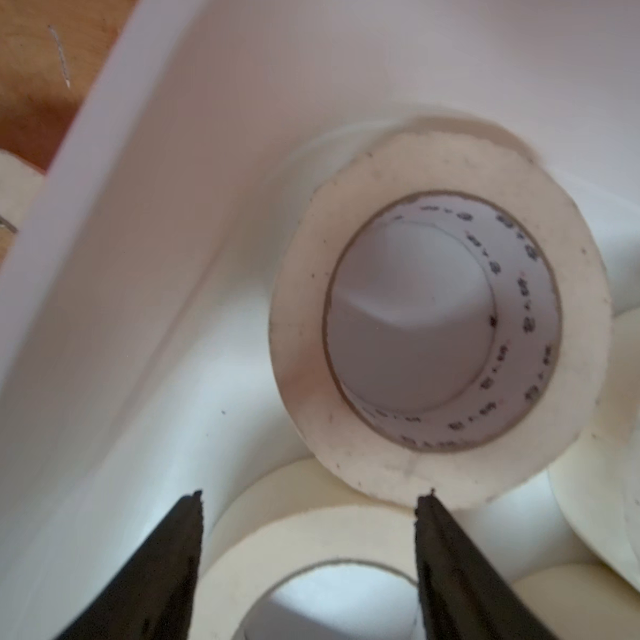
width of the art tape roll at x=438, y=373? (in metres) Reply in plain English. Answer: From the image, the width of the art tape roll at x=438, y=373 is estimated at 0.111 m.
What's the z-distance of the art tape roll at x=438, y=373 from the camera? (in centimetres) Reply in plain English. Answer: In camera coordinates, the art tape roll at x=438, y=373 has a depth of 15.3 cm.
